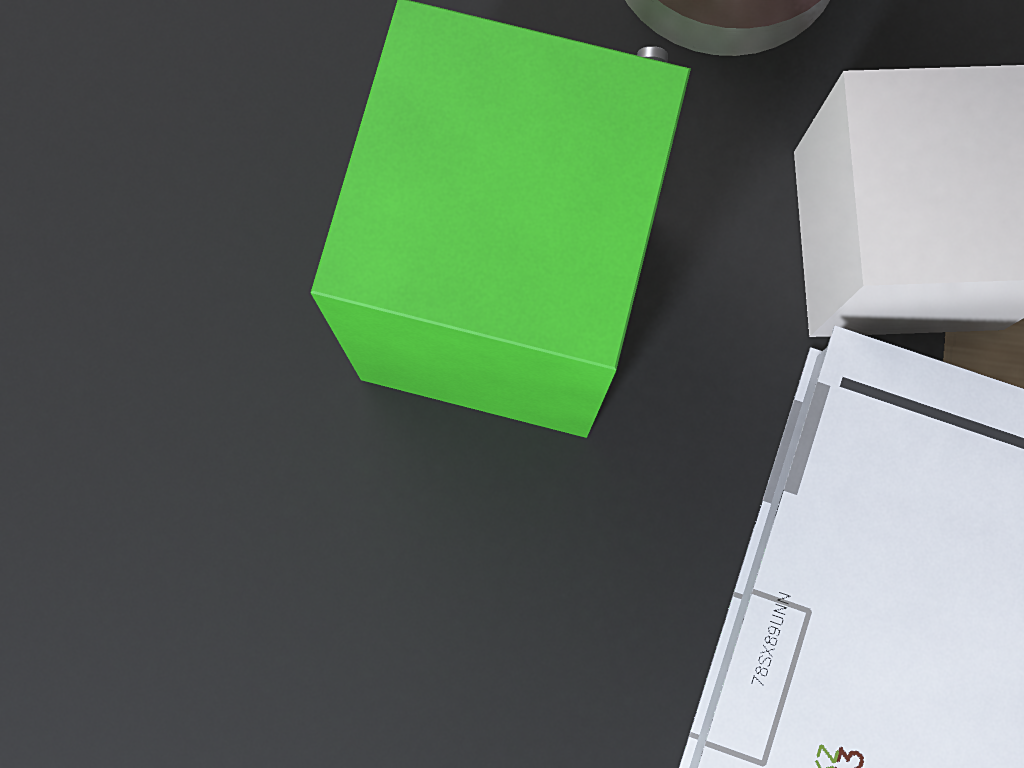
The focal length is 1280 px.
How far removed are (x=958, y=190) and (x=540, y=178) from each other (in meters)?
0.094

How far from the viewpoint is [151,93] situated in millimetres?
317

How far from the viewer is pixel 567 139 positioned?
0.229 m

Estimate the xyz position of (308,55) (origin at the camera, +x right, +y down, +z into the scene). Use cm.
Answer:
(-5.1, -8.2, 31.9)

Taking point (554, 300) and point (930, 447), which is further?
point (930, 447)

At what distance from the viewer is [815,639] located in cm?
27.0

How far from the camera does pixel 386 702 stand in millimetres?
290

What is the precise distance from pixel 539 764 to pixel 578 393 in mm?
92

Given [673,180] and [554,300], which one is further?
[673,180]

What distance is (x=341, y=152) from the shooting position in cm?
31.4

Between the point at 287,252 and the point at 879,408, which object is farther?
the point at 287,252

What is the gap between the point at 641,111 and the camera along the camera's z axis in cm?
23.1

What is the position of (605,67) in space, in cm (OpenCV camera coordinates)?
(1.7, -5.7, 23.2)

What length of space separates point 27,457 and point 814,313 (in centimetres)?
18.8

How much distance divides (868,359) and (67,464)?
0.607 ft

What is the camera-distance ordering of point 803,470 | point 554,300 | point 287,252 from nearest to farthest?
point 554,300 < point 803,470 < point 287,252

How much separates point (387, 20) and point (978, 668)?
0.675 ft

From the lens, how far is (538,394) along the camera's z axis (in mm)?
263

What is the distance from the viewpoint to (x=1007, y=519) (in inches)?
10.81

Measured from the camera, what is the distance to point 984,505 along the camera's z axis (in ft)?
0.903

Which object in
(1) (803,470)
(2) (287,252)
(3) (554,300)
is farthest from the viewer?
(2) (287,252)

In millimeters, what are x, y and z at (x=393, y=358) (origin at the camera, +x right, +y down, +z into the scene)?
(-25, -5, 265)

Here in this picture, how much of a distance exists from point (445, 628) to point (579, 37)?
149mm
